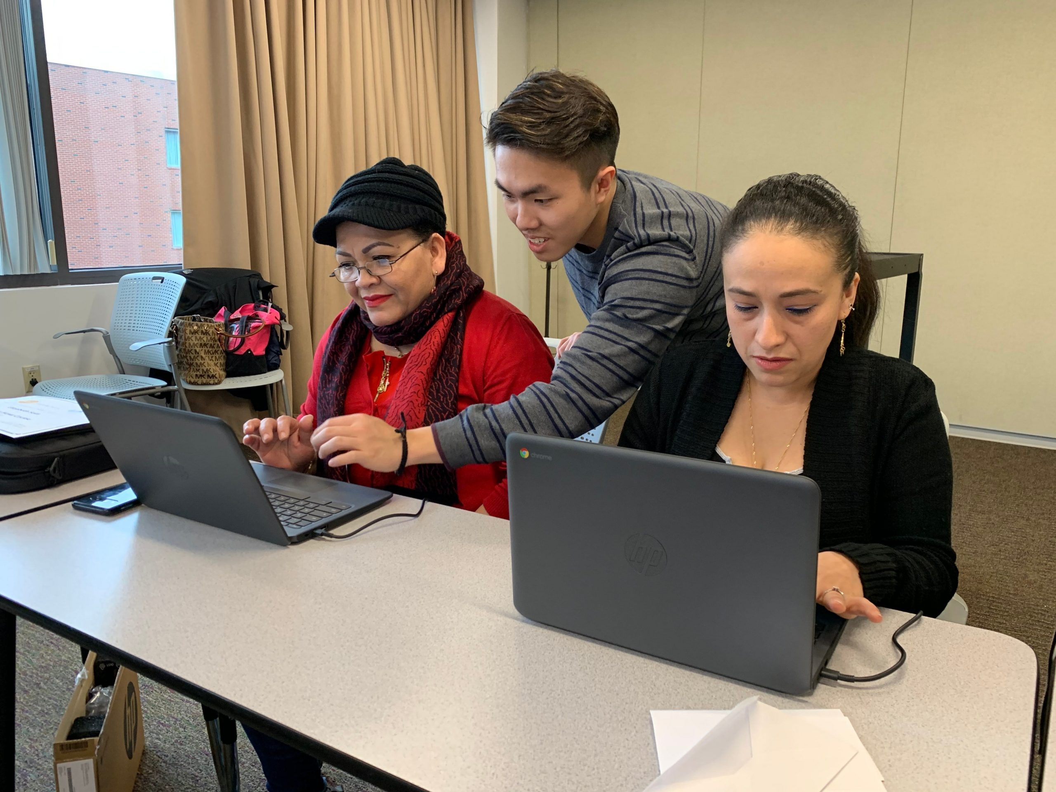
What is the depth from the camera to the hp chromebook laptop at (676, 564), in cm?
79.6
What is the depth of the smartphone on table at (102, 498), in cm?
132.5
